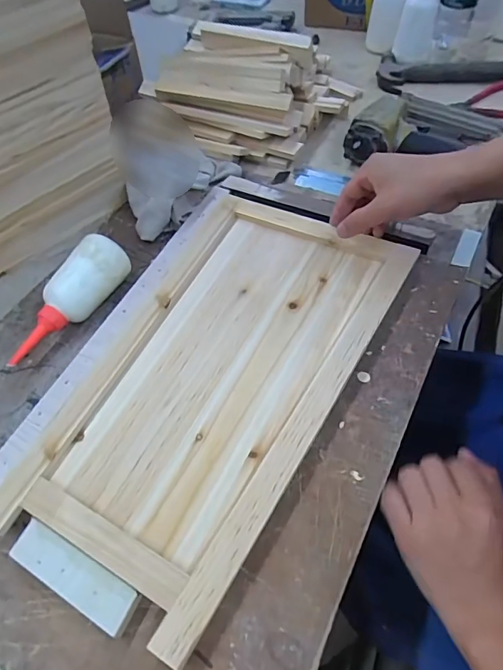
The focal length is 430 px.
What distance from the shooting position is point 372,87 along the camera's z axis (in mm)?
737

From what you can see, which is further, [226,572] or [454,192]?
[454,192]

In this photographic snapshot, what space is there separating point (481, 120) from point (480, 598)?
2.016 ft

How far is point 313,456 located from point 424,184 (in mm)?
271

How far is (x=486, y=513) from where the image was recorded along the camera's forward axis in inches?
13.26

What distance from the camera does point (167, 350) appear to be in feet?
1.466

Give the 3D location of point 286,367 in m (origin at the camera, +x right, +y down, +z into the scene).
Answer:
(0.035, 0.032, 0.435)

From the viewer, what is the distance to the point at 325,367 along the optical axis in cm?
41.8

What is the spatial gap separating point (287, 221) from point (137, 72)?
0.432 metres

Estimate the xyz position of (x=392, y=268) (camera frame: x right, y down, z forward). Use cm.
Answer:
(15.5, -7.3, 48.5)

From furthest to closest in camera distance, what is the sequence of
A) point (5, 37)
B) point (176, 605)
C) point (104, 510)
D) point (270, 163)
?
point (270, 163) > point (5, 37) > point (104, 510) > point (176, 605)

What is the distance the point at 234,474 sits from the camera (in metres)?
0.374

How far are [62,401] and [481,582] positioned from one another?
38.3 cm

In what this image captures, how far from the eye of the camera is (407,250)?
0.498 metres

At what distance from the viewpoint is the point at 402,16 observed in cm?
74.1

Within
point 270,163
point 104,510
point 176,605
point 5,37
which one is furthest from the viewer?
point 270,163

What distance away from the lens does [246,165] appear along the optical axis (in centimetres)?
65.4

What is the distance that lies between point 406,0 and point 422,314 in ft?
1.953

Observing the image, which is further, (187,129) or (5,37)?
(187,129)

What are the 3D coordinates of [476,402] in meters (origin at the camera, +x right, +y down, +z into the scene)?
(0.250, 0.076, 0.490)

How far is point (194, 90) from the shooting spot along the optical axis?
630mm

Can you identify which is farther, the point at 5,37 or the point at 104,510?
the point at 5,37

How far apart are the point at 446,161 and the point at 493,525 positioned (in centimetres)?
31.4
